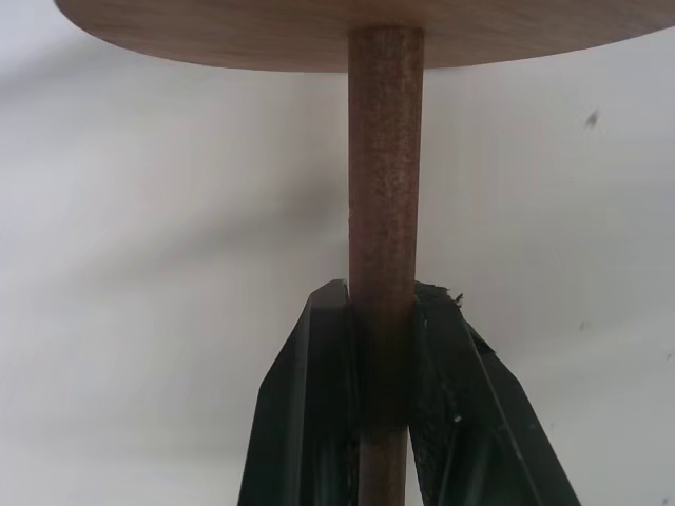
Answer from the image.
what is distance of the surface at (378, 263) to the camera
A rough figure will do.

8 cm.

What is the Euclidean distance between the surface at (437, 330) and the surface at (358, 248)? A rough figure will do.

2 cm.

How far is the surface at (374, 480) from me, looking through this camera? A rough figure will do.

9 cm.

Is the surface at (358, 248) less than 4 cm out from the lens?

No.

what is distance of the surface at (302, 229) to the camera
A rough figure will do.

12 cm.

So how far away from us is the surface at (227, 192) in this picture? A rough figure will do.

12 cm.

